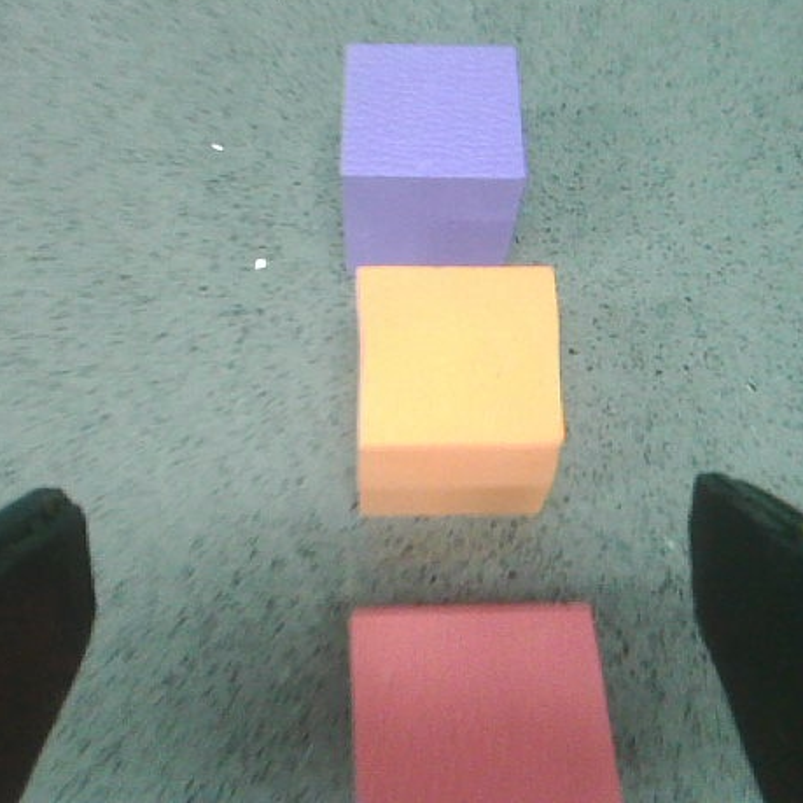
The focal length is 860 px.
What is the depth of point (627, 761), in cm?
24.8
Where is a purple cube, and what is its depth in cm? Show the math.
Location: (432, 142)
Edge pixels: (342, 156), (523, 156)
Size in the image = 523 - 342 = 181 px
Physical size ≈ 6.0 cm
Depth = focal length * physical size / size in the image = 860 * 6.0 / 181 = 28.5 cm
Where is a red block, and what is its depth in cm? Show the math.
Location: (480, 698)
Edge pixels: (353, 707), (605, 702)
Size in the image = sqrt((605 - 353)^2 + (707 - 702)^2) = 252 px
Physical size ≈ 5.8 cm
Depth = focal length * physical size / size in the image = 860 * 5.8 / 252 = 19.8 cm
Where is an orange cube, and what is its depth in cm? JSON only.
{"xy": [460, 413], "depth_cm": 23.5}
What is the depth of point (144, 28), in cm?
39.6
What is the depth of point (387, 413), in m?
0.235
